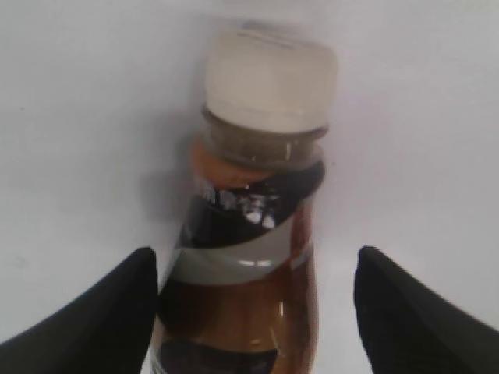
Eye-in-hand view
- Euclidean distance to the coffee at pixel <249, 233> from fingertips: 2.8 cm
